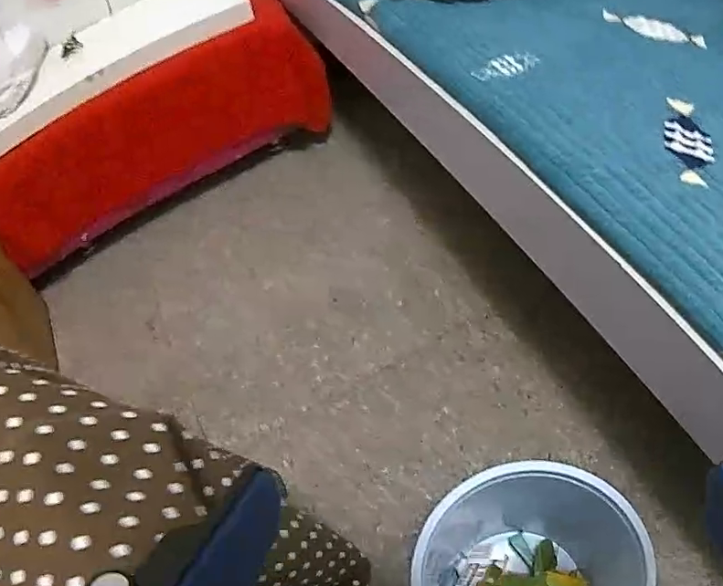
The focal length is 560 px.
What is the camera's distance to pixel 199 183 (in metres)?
1.285

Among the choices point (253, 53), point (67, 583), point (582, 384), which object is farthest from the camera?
point (253, 53)

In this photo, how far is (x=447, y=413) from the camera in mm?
877

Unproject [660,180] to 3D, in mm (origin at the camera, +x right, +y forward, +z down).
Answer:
(316, 535, -126)

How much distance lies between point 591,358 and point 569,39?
0.521 m

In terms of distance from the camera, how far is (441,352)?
0.943 meters

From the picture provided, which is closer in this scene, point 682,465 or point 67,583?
point 67,583

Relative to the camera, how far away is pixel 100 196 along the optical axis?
1.082m

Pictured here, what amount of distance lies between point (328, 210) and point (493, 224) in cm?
34.3

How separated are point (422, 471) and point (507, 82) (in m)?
0.575

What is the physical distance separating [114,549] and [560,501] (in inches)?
22.40

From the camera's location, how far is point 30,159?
93.7 cm

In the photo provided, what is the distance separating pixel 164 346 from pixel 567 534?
2.573 feet

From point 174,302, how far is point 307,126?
1.596ft

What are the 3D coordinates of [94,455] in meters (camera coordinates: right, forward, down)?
(-0.086, 0.158, 0.049)

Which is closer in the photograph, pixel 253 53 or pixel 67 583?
pixel 67 583

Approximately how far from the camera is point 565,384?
0.866 meters

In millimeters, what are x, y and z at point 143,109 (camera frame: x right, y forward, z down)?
(-442, 1010, -353)

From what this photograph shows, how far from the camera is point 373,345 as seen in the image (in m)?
0.972

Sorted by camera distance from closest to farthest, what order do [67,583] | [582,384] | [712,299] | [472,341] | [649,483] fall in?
[67,583] < [712,299] < [649,483] < [582,384] < [472,341]

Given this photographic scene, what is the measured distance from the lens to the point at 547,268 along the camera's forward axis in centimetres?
66.3

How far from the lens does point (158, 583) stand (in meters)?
0.077

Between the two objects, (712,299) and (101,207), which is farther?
(101,207)
